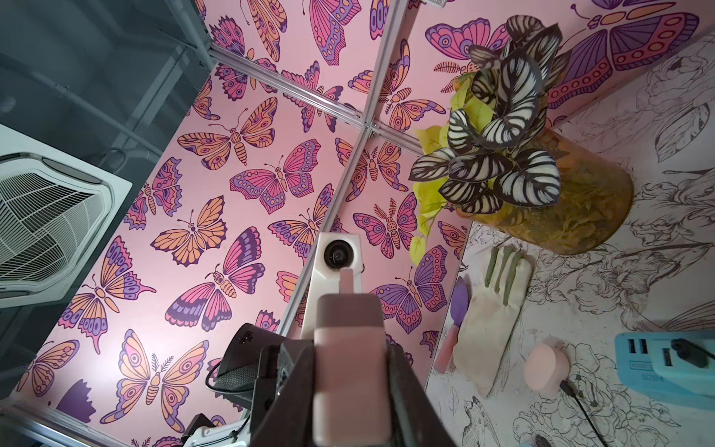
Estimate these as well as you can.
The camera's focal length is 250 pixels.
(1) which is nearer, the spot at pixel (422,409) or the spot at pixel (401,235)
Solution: the spot at pixel (422,409)
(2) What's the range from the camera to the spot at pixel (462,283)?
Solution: approximately 24.4 inches
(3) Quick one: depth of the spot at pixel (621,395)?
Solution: approximately 10.9 inches
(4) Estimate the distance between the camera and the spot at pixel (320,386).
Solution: approximately 3.2 inches
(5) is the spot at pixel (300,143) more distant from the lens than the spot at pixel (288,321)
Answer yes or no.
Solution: yes
